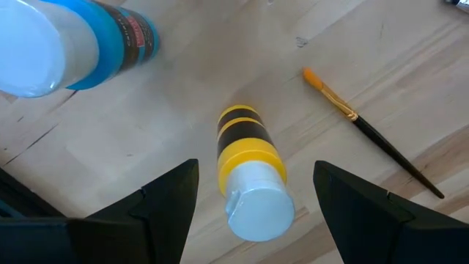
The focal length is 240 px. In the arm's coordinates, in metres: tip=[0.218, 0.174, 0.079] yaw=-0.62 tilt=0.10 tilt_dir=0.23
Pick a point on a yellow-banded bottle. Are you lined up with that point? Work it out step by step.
Yellow-banded bottle: pixel (249, 172)
Going straight down, the gripper lands at: (258, 175)
Offset right in the image ≈ -0.005 m
Offset up in the image ≈ 0.007 m
Image right, in the arm's axes = (cos(yaw), sin(yaw)) = (cos(-0.62), sin(-0.62)) = (0.814, -0.581)
Image up, in the arm's axes = (-sin(yaw), cos(yaw)) = (0.581, 0.814)
Move = offset right * image right + offset up * image up = -0.005 * (0.814, -0.581) + 0.007 * (0.581, 0.814) = (0.000, 0.009) m
Target = tip + move = (0.218, 0.174) + (0.000, 0.009) = (0.218, 0.183) m
Distance to move = sqrt(0.000^2 + 0.009^2) = 0.009 m
Lined up (within 0.02 m)? 0.009 < 0.02, so yes
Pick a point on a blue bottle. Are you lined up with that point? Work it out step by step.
Blue bottle: pixel (69, 44)
Going straight down, the gripper lands at: (258, 175)
Offset right in the image ≈ -0.060 m
Offset up in the image ≈ 0.054 m
Image right, in the arm's axes = (cos(yaw), sin(yaw)) = (cos(-0.62), sin(-0.62)) = (0.814, -0.581)
Image up, in the arm's axes = (-sin(yaw), cos(yaw)) = (0.581, 0.814)
Move = offset right * image right + offset up * image up = -0.060 * (0.814, -0.581) + 0.054 * (0.581, 0.814) = (-0.017, 0.079) m
Target = tip + move = (0.218, 0.174) + (-0.017, 0.079) = (0.201, 0.253) m
Distance to move = sqrt((-0.017)^2 + 0.079^2) = 0.081 m
Lined up (within 0.02 m)? 0.081 >= 0.02, so no
